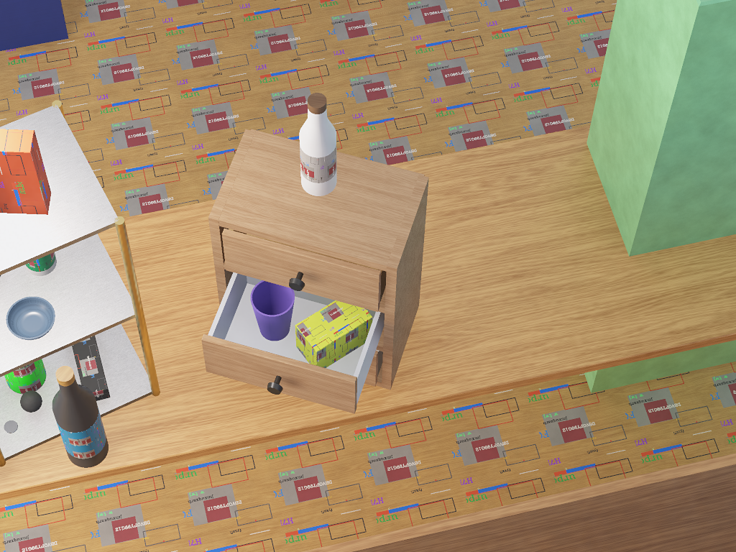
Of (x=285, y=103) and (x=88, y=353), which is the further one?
(x=285, y=103)

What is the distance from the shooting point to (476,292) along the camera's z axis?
3.311 m

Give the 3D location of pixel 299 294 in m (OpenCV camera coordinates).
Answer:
(-0.124, 0.033, 3.103)

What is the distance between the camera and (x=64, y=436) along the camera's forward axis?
9.911ft

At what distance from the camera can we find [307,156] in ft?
9.173

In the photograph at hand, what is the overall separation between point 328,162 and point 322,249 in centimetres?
14.5

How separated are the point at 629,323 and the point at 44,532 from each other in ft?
4.407

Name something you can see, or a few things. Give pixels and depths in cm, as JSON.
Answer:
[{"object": "cup", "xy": [272, 309], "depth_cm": 307.5}, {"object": "coin", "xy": [11, 426], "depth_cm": 314.3}]

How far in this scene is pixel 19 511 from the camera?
12.198ft

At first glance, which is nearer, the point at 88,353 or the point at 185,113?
the point at 88,353

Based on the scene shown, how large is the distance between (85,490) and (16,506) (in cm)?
15.1

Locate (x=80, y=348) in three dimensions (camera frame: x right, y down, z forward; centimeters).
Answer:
(-53.3, 13.4, 318.7)

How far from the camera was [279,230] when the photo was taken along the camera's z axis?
2.854 meters

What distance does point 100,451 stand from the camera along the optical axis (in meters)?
3.089

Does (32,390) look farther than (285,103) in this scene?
No

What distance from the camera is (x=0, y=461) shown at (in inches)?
121.87

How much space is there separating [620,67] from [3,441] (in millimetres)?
1319

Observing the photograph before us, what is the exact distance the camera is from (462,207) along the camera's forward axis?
3.408 metres
